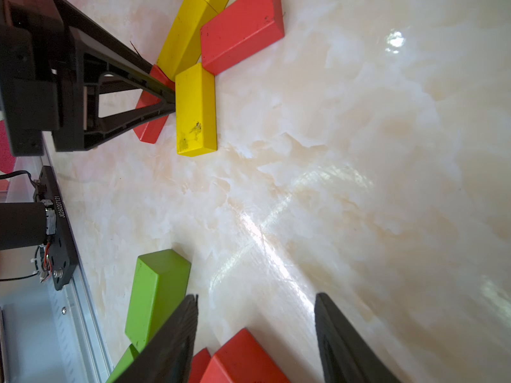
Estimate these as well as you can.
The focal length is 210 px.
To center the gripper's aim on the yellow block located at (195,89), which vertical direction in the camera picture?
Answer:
up
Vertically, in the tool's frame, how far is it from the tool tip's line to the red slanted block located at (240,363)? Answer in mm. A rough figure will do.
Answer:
down 51
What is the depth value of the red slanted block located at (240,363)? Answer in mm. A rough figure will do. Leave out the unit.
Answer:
121
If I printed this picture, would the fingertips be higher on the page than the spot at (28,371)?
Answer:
Yes
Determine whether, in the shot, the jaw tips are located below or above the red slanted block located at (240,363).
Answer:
Above
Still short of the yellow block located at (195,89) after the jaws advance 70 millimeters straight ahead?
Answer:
Yes
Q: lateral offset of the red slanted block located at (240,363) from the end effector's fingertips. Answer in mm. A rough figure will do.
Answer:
left 8
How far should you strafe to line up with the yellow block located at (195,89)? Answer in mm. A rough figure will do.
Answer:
left 44
